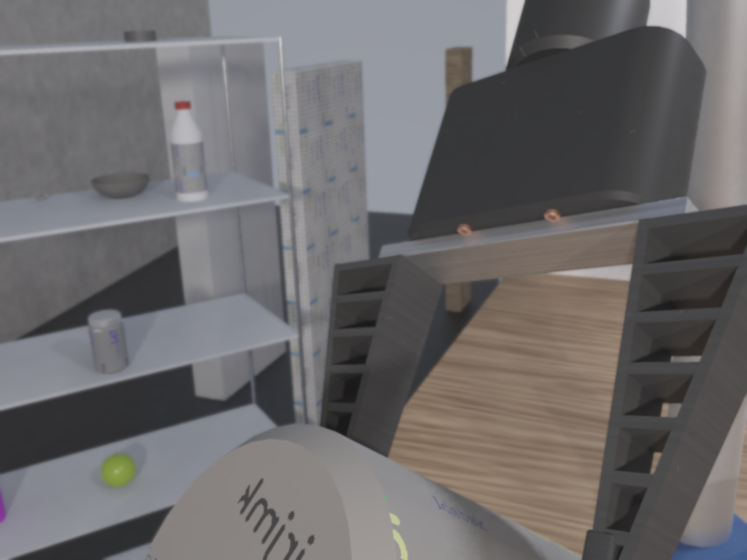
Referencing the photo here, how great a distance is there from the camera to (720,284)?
20.1 cm

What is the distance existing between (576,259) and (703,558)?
0.310 meters

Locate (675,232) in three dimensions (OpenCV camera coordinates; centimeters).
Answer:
(8.1, -1.3, 21.1)

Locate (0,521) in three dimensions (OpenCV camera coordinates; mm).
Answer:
(-723, 468, 1534)

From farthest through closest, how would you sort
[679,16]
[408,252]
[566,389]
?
[679,16]
[566,389]
[408,252]

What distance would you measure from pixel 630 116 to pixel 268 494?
0.484ft

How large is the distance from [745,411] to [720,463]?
0.034 m

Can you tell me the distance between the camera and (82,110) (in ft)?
11.750

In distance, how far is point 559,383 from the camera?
771 mm

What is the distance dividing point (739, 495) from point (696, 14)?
379 mm

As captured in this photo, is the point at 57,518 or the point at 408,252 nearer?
the point at 408,252

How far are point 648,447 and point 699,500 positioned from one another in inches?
12.10

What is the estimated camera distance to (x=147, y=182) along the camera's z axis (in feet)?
5.116

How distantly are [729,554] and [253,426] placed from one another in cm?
149.1

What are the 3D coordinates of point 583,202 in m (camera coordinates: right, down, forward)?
(0.061, -0.022, 0.228)

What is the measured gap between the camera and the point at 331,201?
2169 mm

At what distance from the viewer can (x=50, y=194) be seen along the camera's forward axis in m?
3.396

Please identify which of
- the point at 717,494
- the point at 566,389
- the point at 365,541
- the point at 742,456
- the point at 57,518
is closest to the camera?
the point at 365,541

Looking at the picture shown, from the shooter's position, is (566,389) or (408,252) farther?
(566,389)

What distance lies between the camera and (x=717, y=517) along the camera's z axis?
473 mm

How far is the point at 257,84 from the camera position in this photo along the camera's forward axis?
2654 millimetres

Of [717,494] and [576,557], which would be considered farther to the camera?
[717,494]

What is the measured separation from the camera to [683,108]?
23.8cm
